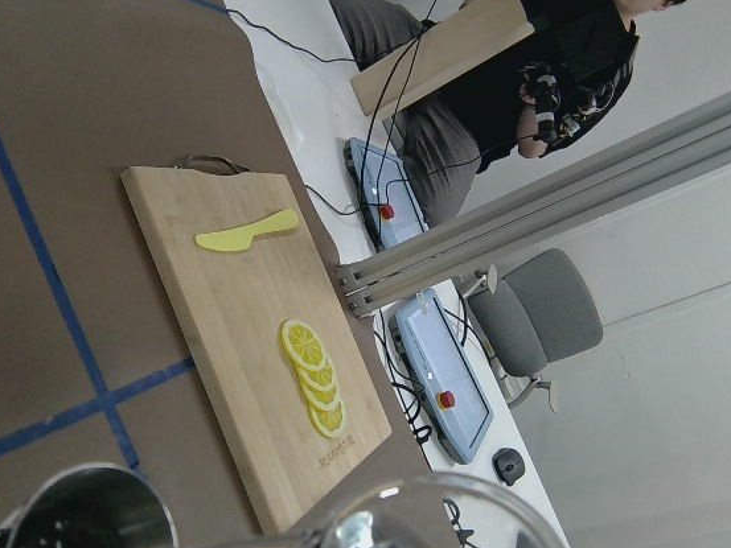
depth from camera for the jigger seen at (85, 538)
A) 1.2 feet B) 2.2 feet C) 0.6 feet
C) 0.6 feet
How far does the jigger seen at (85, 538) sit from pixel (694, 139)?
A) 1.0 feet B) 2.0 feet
B) 2.0 feet
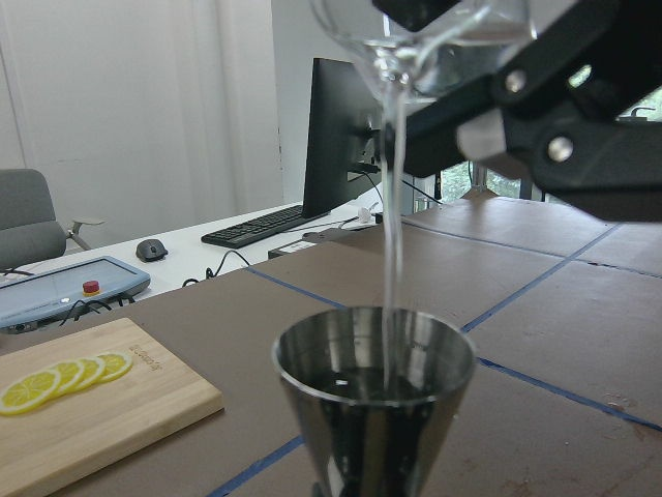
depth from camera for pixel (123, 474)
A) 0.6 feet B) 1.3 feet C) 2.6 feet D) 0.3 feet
B) 1.3 feet
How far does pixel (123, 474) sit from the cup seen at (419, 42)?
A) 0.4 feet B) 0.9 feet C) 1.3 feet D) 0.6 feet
C) 1.3 feet
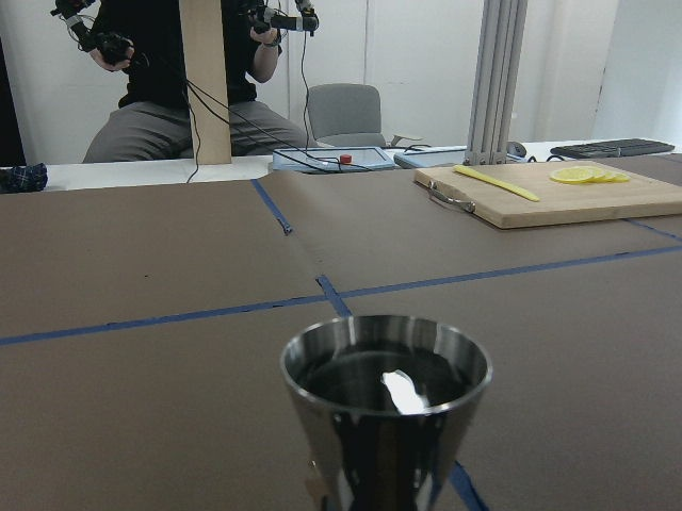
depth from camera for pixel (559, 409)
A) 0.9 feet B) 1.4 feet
A) 0.9 feet
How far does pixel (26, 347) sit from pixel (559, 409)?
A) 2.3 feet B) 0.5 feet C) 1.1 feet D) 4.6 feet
C) 1.1 feet
